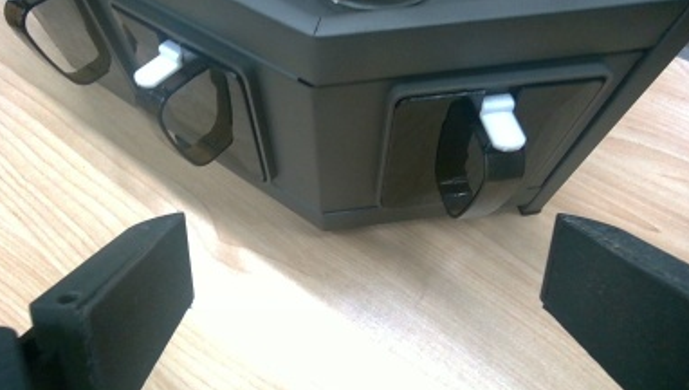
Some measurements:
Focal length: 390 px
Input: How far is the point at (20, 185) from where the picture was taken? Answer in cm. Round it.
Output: 24 centimetres
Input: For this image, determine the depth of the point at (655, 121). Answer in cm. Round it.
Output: 28 centimetres
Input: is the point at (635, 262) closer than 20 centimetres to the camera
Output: Yes
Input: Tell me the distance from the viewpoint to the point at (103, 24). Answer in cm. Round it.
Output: 19 centimetres
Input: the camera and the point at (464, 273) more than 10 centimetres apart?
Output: Yes
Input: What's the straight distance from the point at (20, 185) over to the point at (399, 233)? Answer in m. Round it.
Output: 0.24 metres
